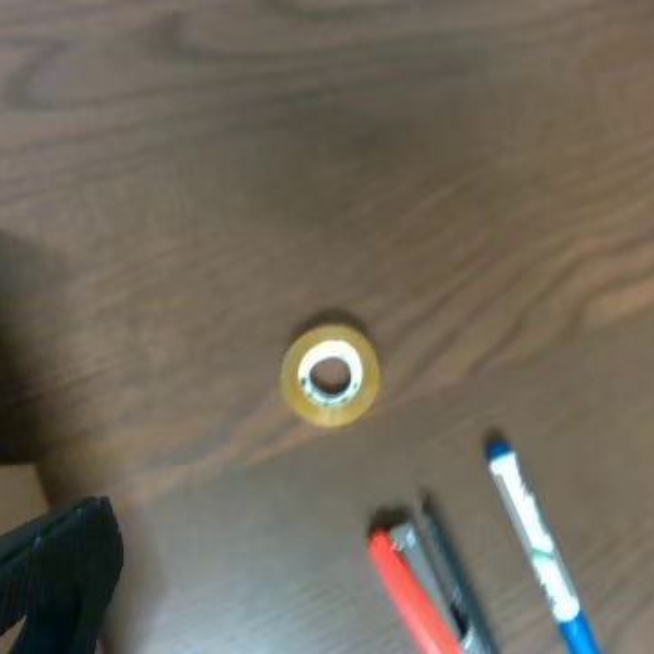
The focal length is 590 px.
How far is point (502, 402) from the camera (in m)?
0.36
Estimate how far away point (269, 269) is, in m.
0.35
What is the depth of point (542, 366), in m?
0.36
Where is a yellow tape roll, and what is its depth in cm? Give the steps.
Location: (329, 407)
Edges: (295, 411), (365, 340)
Apparent size = √((365 − 295)² + (411 − 340)²) = 100 px
Physical size ≈ 5.6 cm
Depth = focal length × physical size / apparent size = 590 × 5.6 / 100 = 33.0 cm
